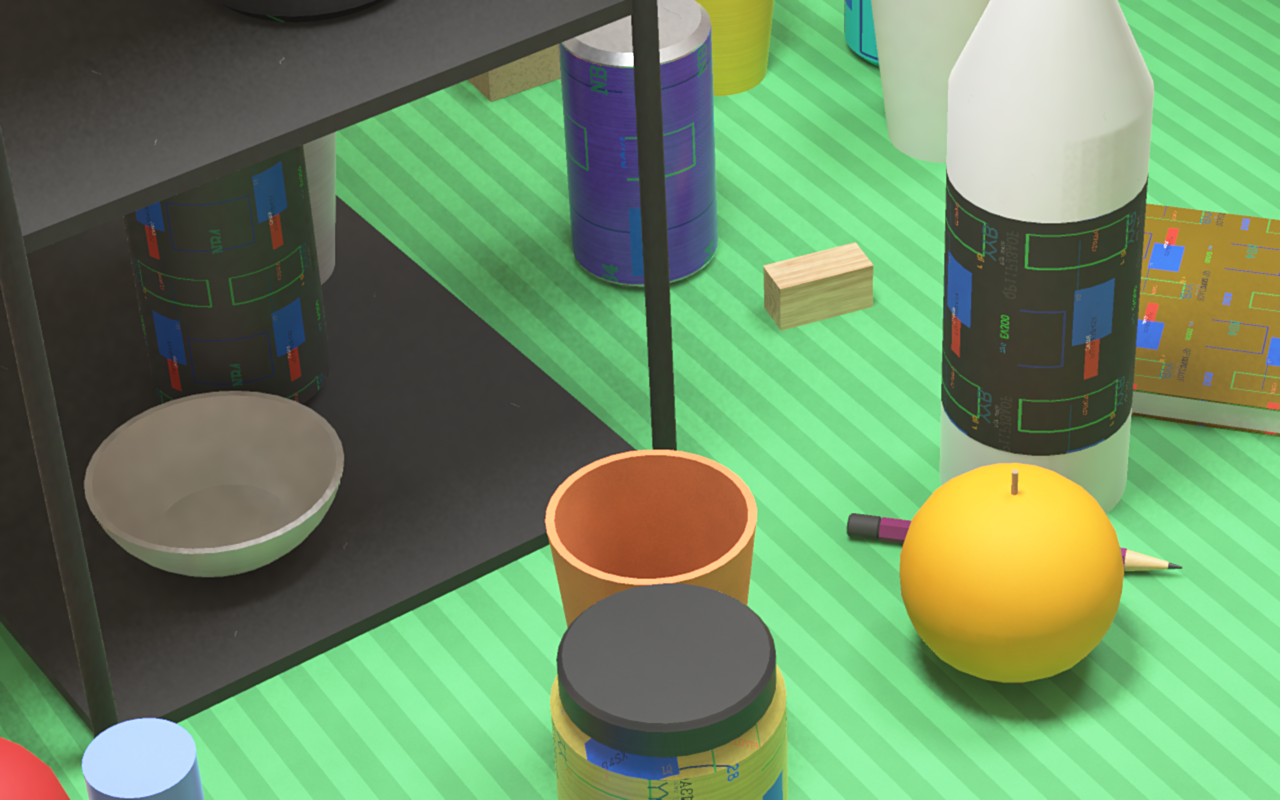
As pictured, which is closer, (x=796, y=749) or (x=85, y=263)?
(x=796, y=749)

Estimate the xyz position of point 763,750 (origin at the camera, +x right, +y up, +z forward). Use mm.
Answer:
(40, -113, 991)

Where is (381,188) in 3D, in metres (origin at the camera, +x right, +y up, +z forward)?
(-0.122, 0.099, 1.444)

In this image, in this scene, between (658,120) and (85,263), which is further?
(85,263)

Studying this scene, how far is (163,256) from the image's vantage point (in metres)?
1.235

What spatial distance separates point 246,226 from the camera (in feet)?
4.022

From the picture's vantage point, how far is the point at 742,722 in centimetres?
98.1

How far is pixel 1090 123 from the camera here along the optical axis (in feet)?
3.647

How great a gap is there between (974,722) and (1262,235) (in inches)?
12.90

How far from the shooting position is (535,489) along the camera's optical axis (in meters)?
1.249

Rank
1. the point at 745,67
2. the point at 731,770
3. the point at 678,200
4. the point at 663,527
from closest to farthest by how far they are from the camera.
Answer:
the point at 731,770
the point at 663,527
the point at 678,200
the point at 745,67

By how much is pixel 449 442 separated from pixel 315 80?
0.240 metres

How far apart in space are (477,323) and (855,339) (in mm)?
165

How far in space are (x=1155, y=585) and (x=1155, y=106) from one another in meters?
0.351

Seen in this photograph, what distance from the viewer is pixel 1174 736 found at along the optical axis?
113.1cm

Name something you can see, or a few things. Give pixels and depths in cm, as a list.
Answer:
- block (818, 286): 133.4 cm
- bowl (215, 481): 125.4 cm

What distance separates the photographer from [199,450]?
125.6 cm

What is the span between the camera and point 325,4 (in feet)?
3.608
